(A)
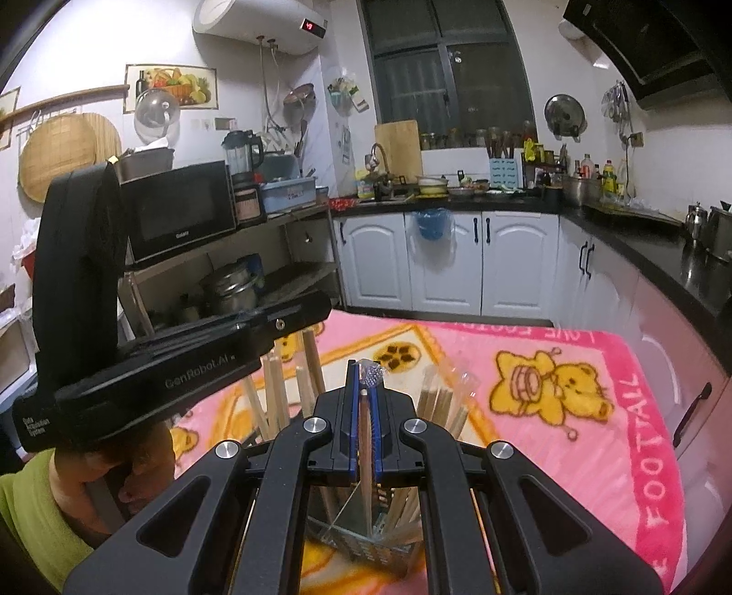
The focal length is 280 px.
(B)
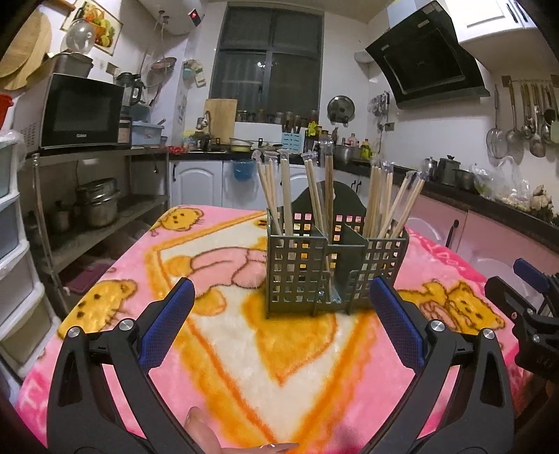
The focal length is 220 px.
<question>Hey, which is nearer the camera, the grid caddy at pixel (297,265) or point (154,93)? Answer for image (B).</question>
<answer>Pretty sure it's the grid caddy at pixel (297,265).</answer>
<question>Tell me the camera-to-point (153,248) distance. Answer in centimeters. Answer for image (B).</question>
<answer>It's 37.9 centimeters away.</answer>
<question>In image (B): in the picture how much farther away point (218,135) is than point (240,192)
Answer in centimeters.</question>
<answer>Roughly 30.1 centimeters.</answer>
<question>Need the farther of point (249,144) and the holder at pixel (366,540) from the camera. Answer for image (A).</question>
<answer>I'd go with point (249,144).</answer>
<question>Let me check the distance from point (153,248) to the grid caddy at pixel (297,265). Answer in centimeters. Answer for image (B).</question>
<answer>About 30.9 centimeters, straight-line.</answer>
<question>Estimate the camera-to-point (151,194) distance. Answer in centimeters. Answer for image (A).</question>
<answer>Point (151,194) sits about 64.1 centimeters away.</answer>
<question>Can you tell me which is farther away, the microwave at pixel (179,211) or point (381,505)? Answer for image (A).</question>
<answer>That's the microwave at pixel (179,211).</answer>
